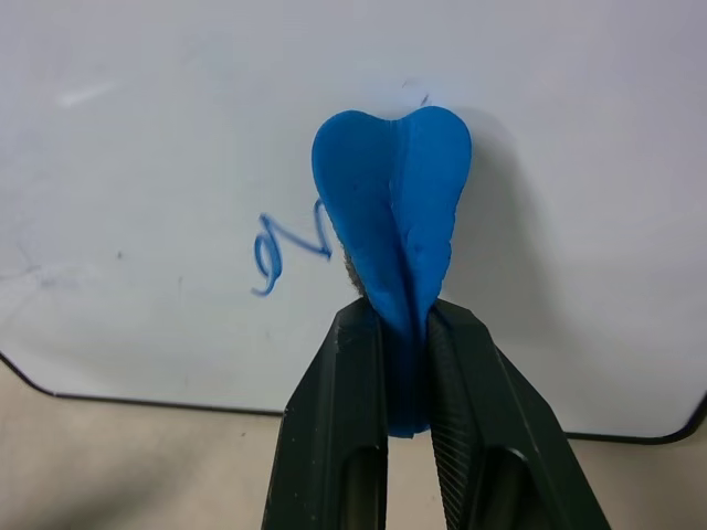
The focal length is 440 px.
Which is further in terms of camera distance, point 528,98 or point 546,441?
point 528,98

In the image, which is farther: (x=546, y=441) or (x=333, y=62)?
(x=333, y=62)

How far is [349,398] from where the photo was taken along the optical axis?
0.07 metres

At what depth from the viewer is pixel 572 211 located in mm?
112

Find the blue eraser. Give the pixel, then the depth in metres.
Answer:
[392,215], 0.092 metres

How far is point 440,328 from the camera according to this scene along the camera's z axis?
3.11 inches

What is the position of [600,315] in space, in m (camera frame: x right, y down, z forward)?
(0.076, 0.015, 0.130)

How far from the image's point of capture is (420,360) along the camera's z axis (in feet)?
0.28

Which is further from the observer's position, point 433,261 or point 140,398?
point 140,398

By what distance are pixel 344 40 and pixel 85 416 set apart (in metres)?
0.23

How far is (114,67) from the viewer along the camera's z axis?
110 mm

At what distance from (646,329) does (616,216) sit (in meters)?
0.04

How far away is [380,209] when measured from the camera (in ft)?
0.30

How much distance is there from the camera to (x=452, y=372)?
2.72 inches

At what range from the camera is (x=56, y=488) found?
20.9 cm

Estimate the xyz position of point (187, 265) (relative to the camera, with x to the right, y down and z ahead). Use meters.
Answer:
(-0.056, 0.000, 0.151)

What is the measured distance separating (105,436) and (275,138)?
0.19 meters

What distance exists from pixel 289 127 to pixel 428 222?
4.7cm
